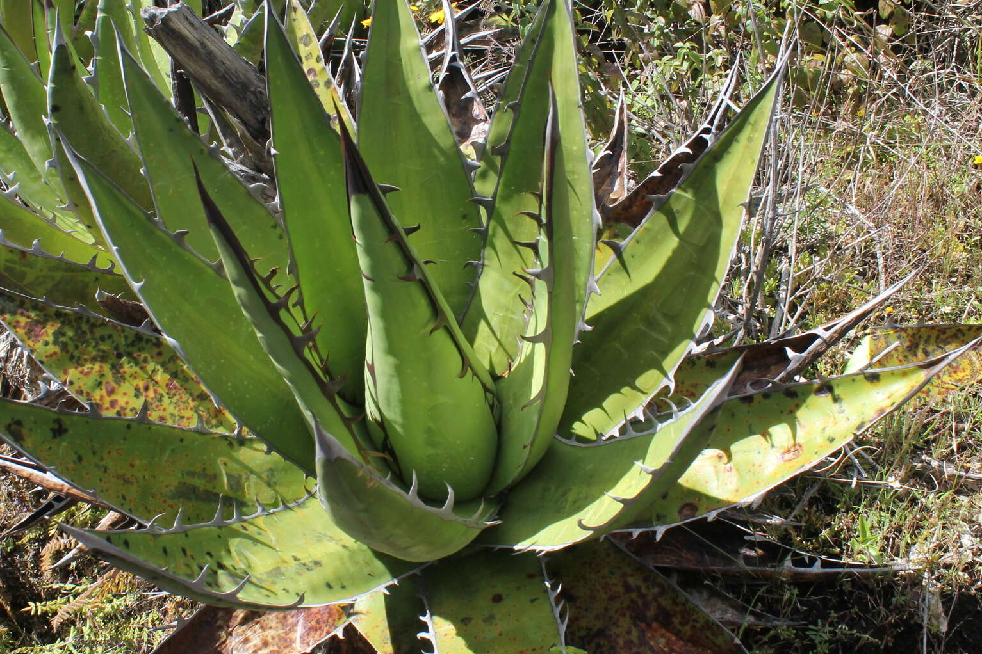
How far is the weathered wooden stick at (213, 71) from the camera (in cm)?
185.0
